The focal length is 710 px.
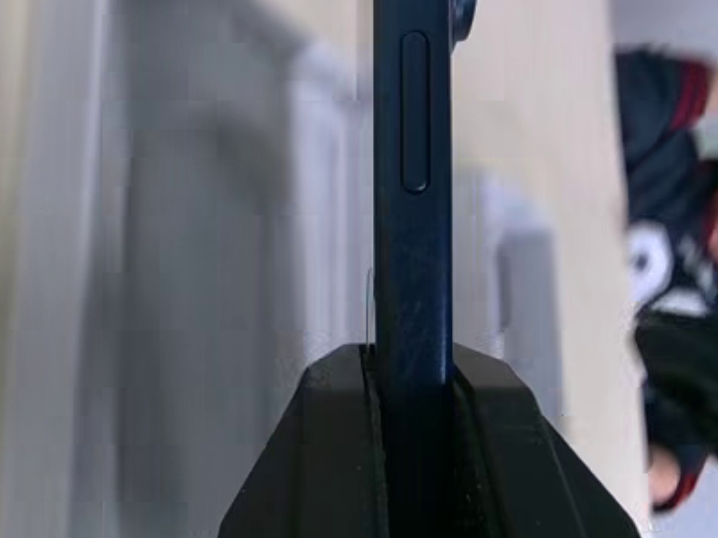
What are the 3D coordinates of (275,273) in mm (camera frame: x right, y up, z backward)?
(-22, -1, -185)

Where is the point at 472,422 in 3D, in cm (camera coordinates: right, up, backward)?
(1.2, -1.6, -7.4)

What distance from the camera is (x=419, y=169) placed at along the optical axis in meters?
0.081

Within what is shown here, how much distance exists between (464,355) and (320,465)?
1.13 inches

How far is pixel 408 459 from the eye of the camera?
7.8cm

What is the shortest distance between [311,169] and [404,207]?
0.427 ft

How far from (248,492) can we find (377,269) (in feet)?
0.095

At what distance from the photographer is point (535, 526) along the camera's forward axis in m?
0.061

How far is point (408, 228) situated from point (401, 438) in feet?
0.077

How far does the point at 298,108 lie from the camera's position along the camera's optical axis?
0.681 ft

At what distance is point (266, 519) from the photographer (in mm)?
63

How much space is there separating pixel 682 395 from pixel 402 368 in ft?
0.372

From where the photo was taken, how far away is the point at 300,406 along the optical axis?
2.99 inches

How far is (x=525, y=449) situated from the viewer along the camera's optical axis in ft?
0.227

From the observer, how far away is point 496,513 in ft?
0.203

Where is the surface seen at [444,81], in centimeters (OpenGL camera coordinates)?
(1.0, 2.1, -8.2)

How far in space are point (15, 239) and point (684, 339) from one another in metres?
0.143

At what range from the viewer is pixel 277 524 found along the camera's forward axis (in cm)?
6.2
